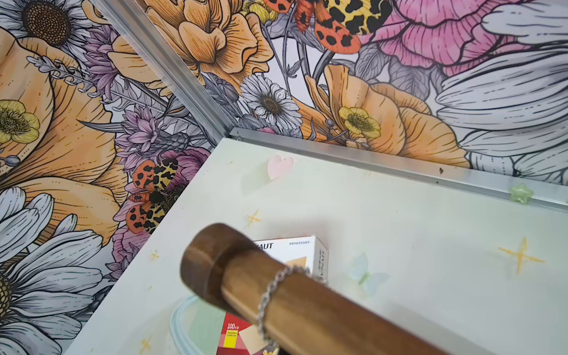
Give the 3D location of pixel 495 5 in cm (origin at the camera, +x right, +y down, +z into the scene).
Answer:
(15.1, -11.4, 18.8)

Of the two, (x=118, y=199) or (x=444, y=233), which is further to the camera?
(x=118, y=199)

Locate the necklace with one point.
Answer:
(266, 301)

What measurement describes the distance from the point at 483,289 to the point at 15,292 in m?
0.645

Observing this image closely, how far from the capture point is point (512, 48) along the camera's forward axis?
20.2 centimetres

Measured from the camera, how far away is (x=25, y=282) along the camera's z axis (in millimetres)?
474

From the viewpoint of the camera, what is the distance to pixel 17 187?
44.5cm

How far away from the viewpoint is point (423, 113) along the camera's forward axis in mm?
302

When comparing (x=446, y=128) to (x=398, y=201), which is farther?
(x=398, y=201)

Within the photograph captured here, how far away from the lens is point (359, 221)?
352 millimetres

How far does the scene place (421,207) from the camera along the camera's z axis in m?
0.323

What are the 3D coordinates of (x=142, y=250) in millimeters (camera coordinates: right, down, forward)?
(-254, 123, 529)

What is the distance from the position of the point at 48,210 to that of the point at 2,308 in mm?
149

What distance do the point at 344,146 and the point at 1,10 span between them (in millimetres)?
504

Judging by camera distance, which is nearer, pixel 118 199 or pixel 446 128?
pixel 446 128

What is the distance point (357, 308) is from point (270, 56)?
354mm

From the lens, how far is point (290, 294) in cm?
7.7

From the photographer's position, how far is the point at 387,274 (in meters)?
0.304
